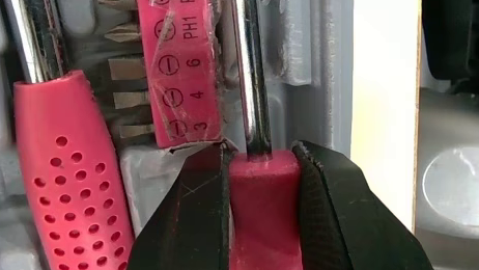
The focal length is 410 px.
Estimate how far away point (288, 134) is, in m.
0.116
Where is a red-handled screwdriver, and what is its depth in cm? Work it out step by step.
Location: (74, 187)
Edge pixels: (17, 129), (99, 111)
Size in the image = sqrt((99 - 17)**2 + (129 - 111)**2) = 84 px
Real size ~ 1.8 cm
Depth = focal length * real size / size in the image = 410 * 1.8 / 84 = 8.8 cm
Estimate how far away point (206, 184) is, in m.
0.082
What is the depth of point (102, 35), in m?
0.094
